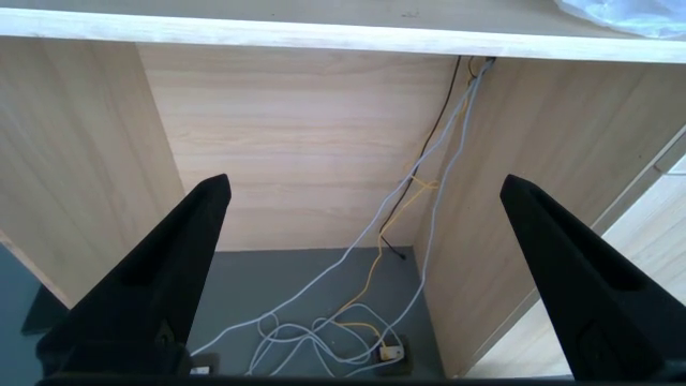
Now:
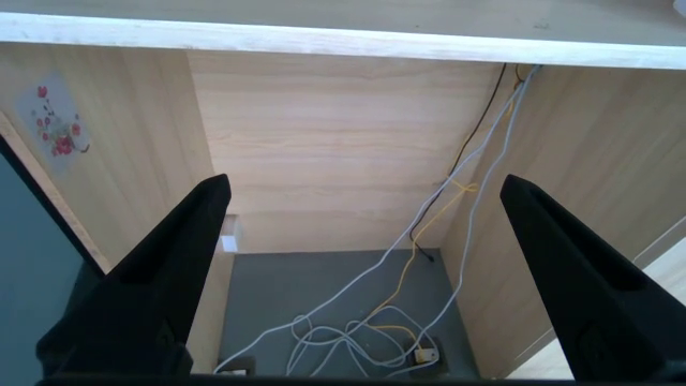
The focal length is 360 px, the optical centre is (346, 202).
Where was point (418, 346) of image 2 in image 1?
[382, 344]
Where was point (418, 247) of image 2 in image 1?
[388, 245]
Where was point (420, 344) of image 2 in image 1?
[385, 341]
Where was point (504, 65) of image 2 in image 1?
[458, 60]
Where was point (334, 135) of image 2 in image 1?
[294, 132]
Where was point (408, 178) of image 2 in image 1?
[373, 175]
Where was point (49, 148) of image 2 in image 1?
out of view
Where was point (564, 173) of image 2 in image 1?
[511, 168]
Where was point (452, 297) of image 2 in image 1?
[417, 294]
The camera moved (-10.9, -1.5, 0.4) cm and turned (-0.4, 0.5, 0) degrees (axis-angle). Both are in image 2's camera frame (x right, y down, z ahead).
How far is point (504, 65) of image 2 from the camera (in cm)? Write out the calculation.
In image 1: (458, 60)
Lens distortion: small
With the camera's turn undone = (458, 60) rotated by (0.4, -0.5, 0) degrees = (455, 57)
Shift in x = 455 − 504 = -49 px
Pixels from centre = 455 − 346 = 109 px
Depth = (focal length × move right − pixels from centre × move ahead) / shift = (360 × (-10.9) − 109 × 0.4) / (-49) = (-3924 − 43.6) / (-49) = -3967.6 / (-49) = 81.0 cm
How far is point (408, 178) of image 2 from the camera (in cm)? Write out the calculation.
In image 1: (373, 175)
Lens distortion: small
With the camera's turn undone = (373, 175) rotated by (0.4, -0.5, 0) degrees = (370, 172)
Shift in x = 370 − 408 = -38 px
Pixels from centre = 370 − 346 = 24 px
Depth = (focal length × move right − pixels from centre × move ahead) / shift = (360 × (-10.9) − 24 × 0.4) / (-38) = (-3924 − 9.6) / (-38) = -3933.6 / (-38) = 103.5 cm
